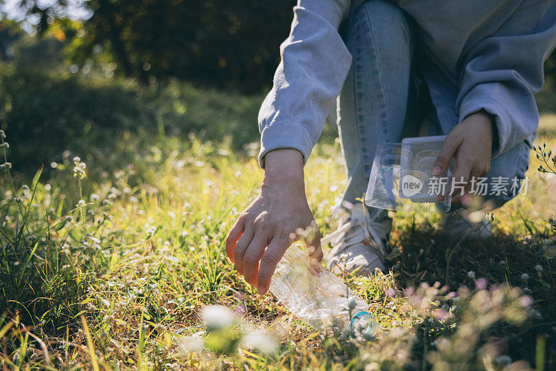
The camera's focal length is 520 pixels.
Straight-line distance, the white sneaker at [358, 242] to the crushed plastic bottle at [320, 295]: 0.137 meters.
In camera coordinates, the surface at [379, 126] has a depth of 0.800 meters.
Between the crushed plastic bottle at [320, 295] and the white sneaker at [358, 242], the nearer to the camera turns out to be the crushed plastic bottle.
Taking depth into account, the surface at [413, 162] and the surface at [516, 1] are 0.277 meters apart.
Seen from the camera, the surface at [531, 48] lies at a depth of 0.756 meters.
The picture puts the surface at [516, 1] at a depth of 0.756 meters.
